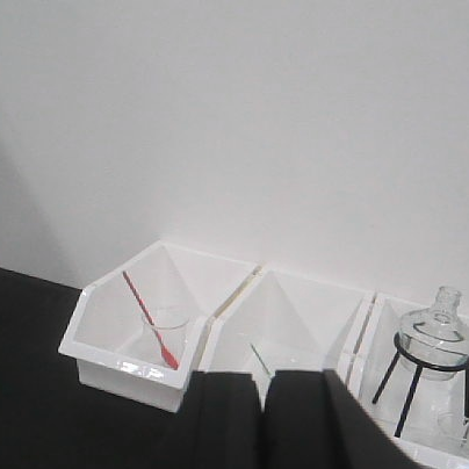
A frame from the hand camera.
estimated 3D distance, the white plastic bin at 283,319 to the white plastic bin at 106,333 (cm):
23.6
